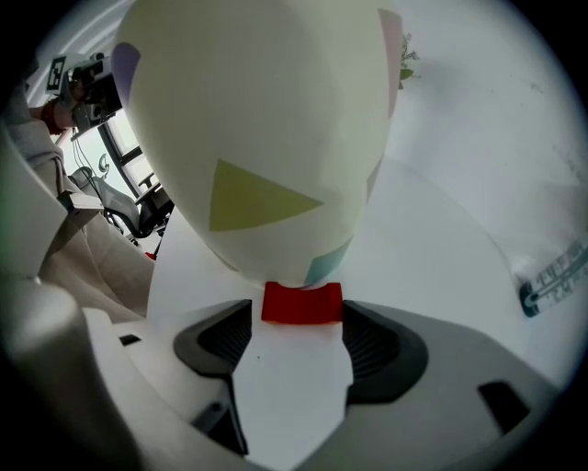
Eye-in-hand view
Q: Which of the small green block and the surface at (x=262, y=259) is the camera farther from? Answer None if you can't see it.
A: None
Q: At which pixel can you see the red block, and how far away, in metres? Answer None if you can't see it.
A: (x=301, y=304), 0.11 m
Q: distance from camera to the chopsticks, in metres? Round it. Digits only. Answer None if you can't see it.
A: None
